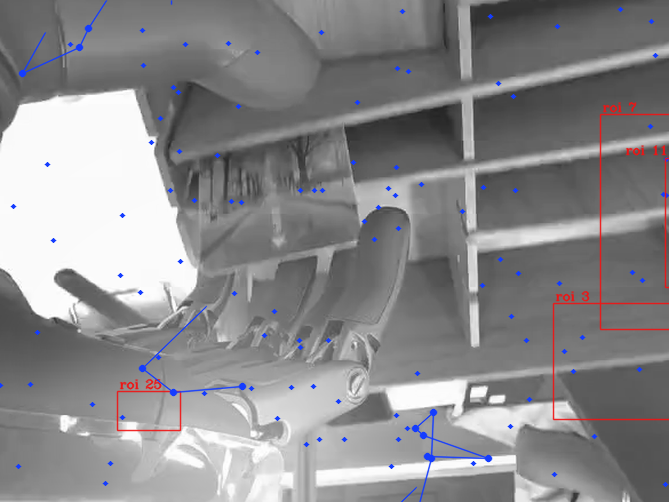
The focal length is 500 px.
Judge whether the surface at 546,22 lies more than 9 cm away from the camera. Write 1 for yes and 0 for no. 1
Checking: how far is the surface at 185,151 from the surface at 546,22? 12.7 cm
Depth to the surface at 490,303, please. 22.4 cm
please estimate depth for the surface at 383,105 15.6 cm
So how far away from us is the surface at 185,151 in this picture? 15.8 cm
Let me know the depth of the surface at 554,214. 18.5 cm
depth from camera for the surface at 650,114 16.9 cm
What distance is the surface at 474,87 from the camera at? 15.5 cm
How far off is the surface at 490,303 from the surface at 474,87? 10.5 cm
